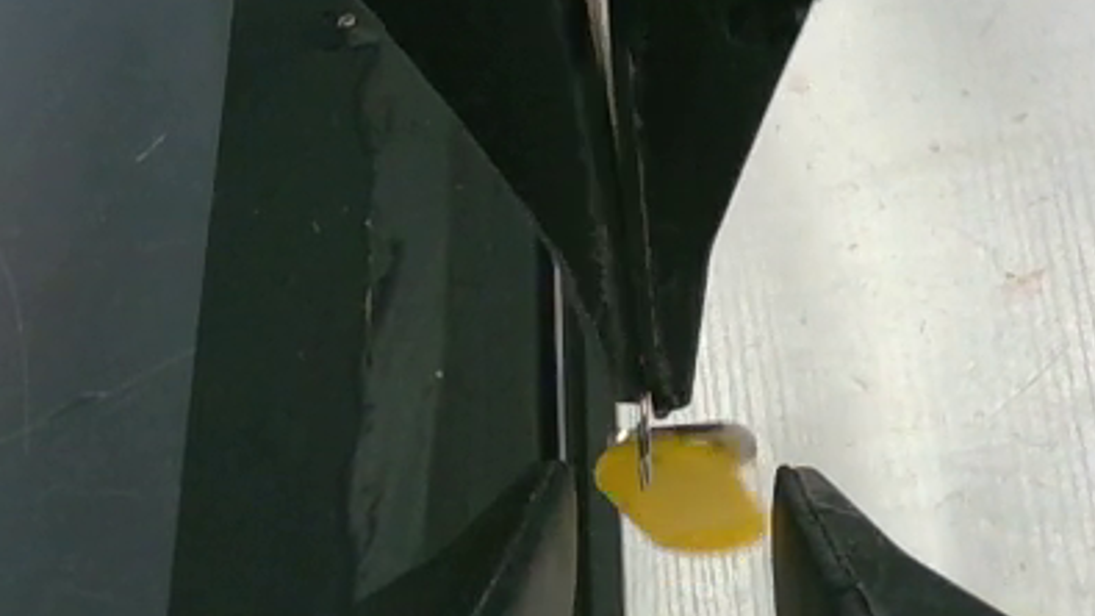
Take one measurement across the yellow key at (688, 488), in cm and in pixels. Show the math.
Physical size: about 2.5 cm
Endpoints: (600, 488), (752, 488)
Apparent size = 752 - 600 = 152 px
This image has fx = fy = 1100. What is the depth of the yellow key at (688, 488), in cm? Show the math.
Distance = focal length * physical size / apparent size = 1100 * 2.5 / 152 = 18.1 cm
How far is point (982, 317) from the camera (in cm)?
31.4
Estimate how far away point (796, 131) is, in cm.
35.2
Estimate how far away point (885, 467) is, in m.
0.307
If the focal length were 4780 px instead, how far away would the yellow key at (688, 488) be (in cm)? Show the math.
Distance = focal length * physical size / apparent size = 4780 * 2.5 / 152 = 78.6 cm
